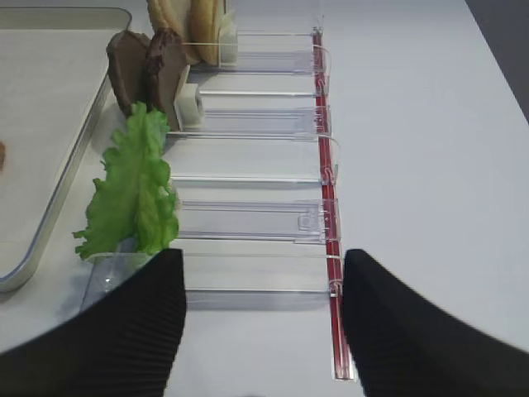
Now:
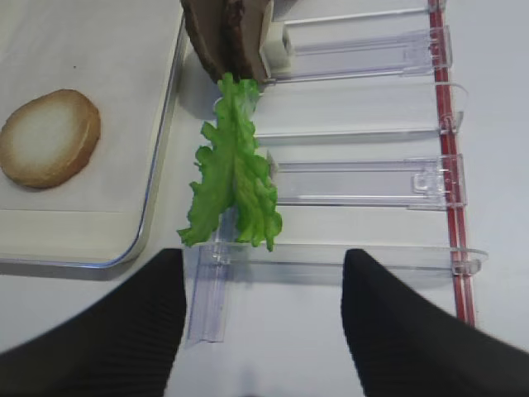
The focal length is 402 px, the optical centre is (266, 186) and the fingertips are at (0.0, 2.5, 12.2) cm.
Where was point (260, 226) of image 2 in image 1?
[157, 235]
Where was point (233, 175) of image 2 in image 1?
[137, 198]
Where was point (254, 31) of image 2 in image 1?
[170, 87]
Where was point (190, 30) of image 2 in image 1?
[112, 74]
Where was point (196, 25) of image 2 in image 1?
[118, 70]
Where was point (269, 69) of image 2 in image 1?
[182, 122]
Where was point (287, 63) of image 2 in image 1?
[198, 120]
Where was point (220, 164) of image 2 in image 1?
[126, 168]
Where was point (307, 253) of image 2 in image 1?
[204, 281]
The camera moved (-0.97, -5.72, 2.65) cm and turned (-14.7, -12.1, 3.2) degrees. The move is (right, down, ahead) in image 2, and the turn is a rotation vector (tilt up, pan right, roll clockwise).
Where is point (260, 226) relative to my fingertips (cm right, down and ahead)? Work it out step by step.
In image 1: (157, 235)
Lens distortion: small
Without the rotation = (157, 235) rotated by (14.7, 12.1, -3.2) degrees = (245, 135)
Shift in y = 135 - 226 = -91 px
Pixels from centre = 135 - 186 = -51 px
Depth = (focal length * move down - pixels from centre * move ahead) / shift = (402 * (-5.72) - (-51) * 2.65) / (-91) = (-2299.44 - (-135.15)) / (-91) = -2164.29 / (-91) = 23.8 cm
Right of the camera = (x - centre x) * depth / focal length = (260 - 266) * 23.8 / 402 = -0.4 cm
Down from the camera = (y - centre y) * depth / focal length = (226 - 186) * 23.8 / 402 = 2.4 cm
Offset = (right, down, depth) - fingertips = (-0.4, 2.4, 23.8) - (0.0, 2.5, 12.2) = (-0.4, -0.1, 11.6) cm
Would closing now pinch that exact spot? no
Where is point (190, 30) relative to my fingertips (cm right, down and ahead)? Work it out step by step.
In image 1: (112, 74)
Lens distortion: small
Without the rotation = (112, 74) rotated by (14.7, 12.1, -3.2) degrees = (184, -30)
Shift in y = -30 - 30 = -60 px
Pixels from centre = -30 - 186 = -216 px
Depth = (focal length * move down - pixels from centre * move ahead) / shift = (402 * (-5.72) - (-216) * 2.65) / (-60) = (-2299.44 - (-572.4)) / (-60) = -1727.04 / (-60) = 28.8 cm
Right of the camera = (x - centre x) * depth / focal length = (190 - 266) * 28.8 / 402 = -5.4 cm
Down from the camera = (y - centre y) * depth / focal length = (30 - 186) * 28.8 / 402 = -11.2 cm
Offset = (right, down, depth) - fingertips = (-5.4, -11.2, 28.8) - (0.0, 2.5, 12.2) = (-5.4, -13.7, 16.6) cm
Would closing now pinch that exact spot? no
